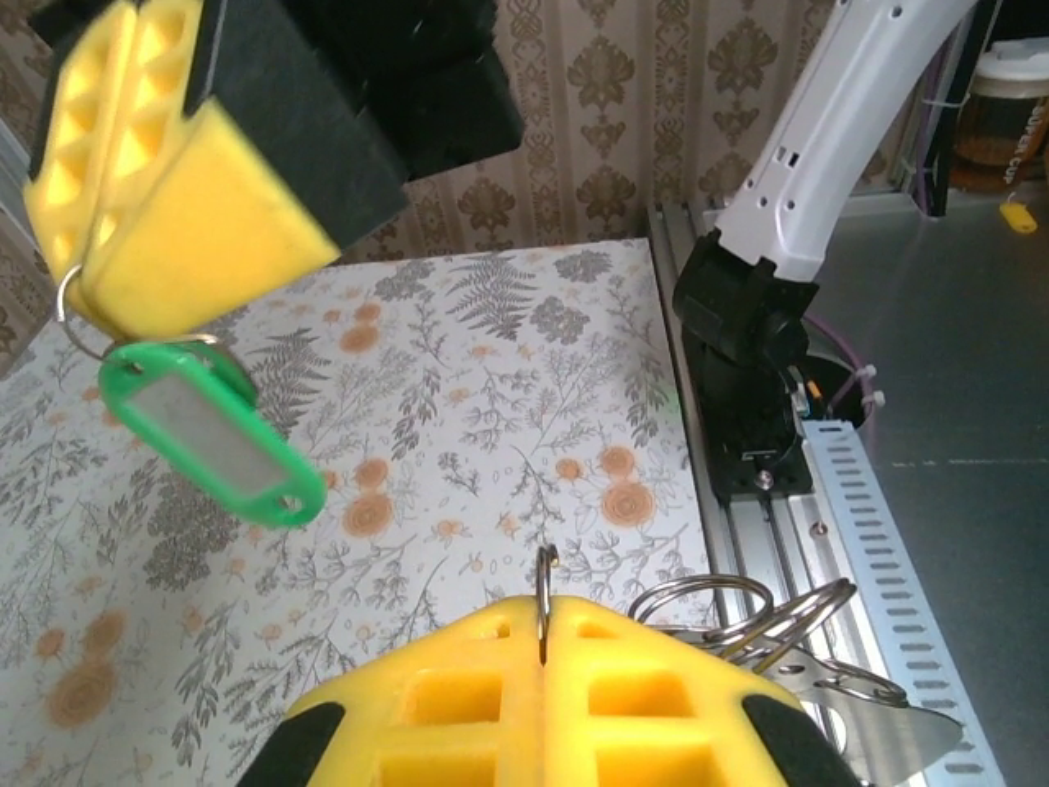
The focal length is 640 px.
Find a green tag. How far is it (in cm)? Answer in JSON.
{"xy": [184, 397], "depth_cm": 11.0}
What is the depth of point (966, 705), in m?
0.364
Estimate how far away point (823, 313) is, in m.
0.599
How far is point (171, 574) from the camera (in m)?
0.487
